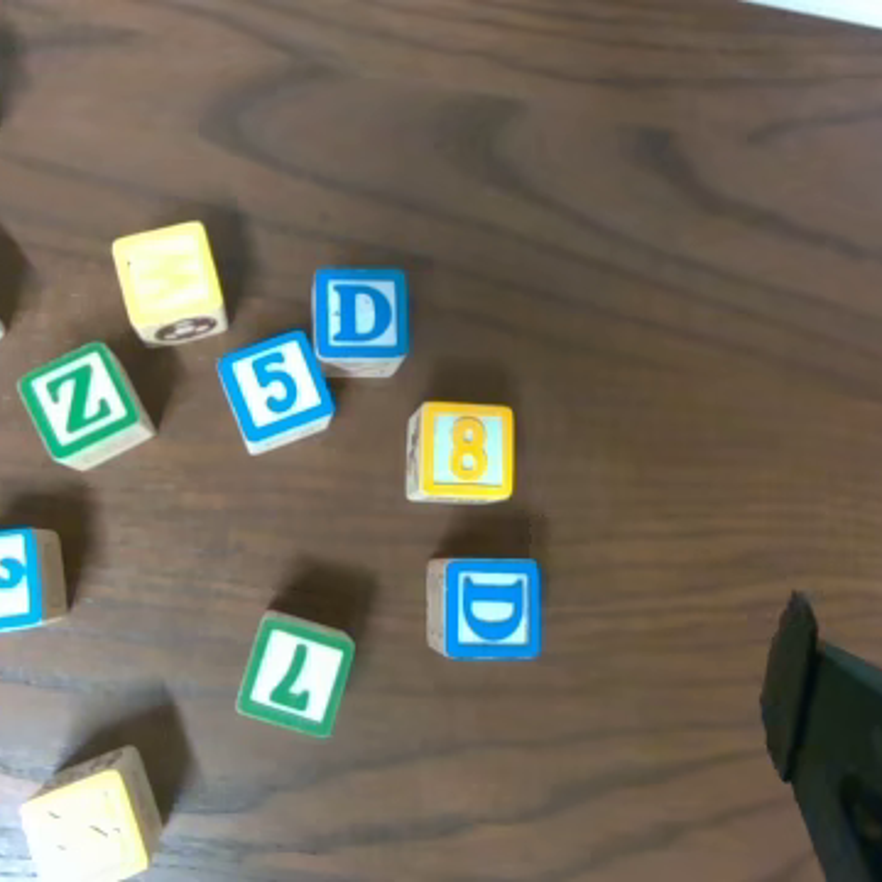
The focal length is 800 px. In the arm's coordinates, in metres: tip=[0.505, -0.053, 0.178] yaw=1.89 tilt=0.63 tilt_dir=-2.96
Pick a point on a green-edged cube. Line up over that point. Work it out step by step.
Green-edged cube: pixel (302, 652)
Spot straight below the gripper: (299, 646)
Offset right in the picture ≈ 0.002 m
Offset up in the picture ≈ -0.002 m
Picture right, in the arm's axes = (cos(yaw), sin(yaw)) = (cos(1.89), sin(1.89)) = (-0.314, 0.949)
Picture up, in the arm's axes = (-sin(yaw), cos(yaw)) = (-0.949, -0.314)
Move = offset right * picture right + offset up * picture up = 0.002 * (-0.314, 0.949) + (-0.002) * (-0.949, -0.314) = (0.001, 0.003) m
Target = tip + move = (0.505, -0.053) + (0.001, 0.003) = (0.506, -0.050) m
Length of the move = sqrt(0.001^2 + 0.003^2) = 0.003 m
Lined up before the move (within 0.02 m)? 0.003 < 0.02, so yes
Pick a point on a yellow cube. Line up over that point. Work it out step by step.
Yellow cube: pixel (172, 295)
Spot straight below the gripper: (299, 646)
Offset right in the picture ≈ -0.043 m
Offset up in the picture ≈ 0.111 m
Picture right, in the arm's axes = (cos(yaw), sin(yaw)) = (cos(1.89), sin(1.89)) = (-0.314, 0.949)
Picture up, in the arm's axes = (-sin(yaw), cos(yaw)) = (-0.949, -0.314)
Move = offset right * picture right + offset up * picture up = -0.043 * (-0.314, 0.949) + 0.111 * (-0.949, -0.314) = (-0.092, -0.076) m
Target = tip + move = (0.505, -0.053) + (-0.092, -0.076) = (0.413, -0.129) m
Length of the move = sqrt((-0.092)^2 + (-0.076)^2) = 0.119 m
Lined up before the move (within 0.02 m)? 0.119 >= 0.02, so no
